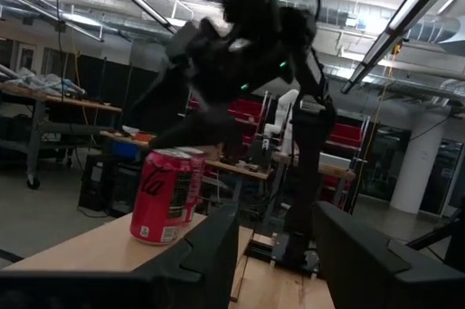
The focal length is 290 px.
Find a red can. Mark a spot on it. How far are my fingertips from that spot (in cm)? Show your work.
Where the fingertips would meet: at (278, 216), depth ≈ 11.0 cm
Red can: at (166, 174), depth ≈ 38.1 cm
Forward = object depth - fingertip depth = 38.1 - 11.0 = 27.1 cm
Right of the fingertips ≈ -12.2 cm
Down from the fingertips ≈ -0.6 cm
Total distance = sqrt(forward^2 + right^2 + down^2) = sqrt(27.1^2 + (-12.2)^2 + (-0.6)^2) = 29.7 cm
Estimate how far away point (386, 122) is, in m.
4.548
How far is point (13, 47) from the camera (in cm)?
426.5
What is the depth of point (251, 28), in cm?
33.3
